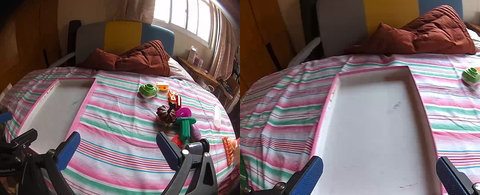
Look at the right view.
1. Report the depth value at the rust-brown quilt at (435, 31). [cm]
About 43 centimeters from the camera.
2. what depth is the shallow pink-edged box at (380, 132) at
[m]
The depth is 0.23 meters.
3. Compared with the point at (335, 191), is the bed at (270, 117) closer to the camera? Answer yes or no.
No
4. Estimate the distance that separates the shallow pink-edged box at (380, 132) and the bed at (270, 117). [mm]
About 327 millimeters.
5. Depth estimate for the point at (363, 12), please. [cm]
Depth: 85 centimeters.
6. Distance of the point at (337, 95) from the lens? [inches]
The point at (337, 95) sits about 13 inches away.
